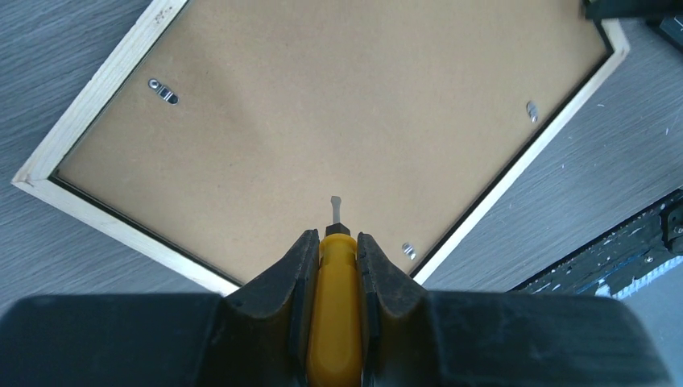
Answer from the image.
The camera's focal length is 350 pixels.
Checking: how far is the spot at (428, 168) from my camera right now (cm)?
~33.6 centimeters
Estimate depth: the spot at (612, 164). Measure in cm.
~42.0 centimeters
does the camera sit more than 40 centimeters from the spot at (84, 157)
No
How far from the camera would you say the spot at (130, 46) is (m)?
~0.239 meters
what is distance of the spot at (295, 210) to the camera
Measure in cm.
~31.4 centimeters
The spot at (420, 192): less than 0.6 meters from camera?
Yes
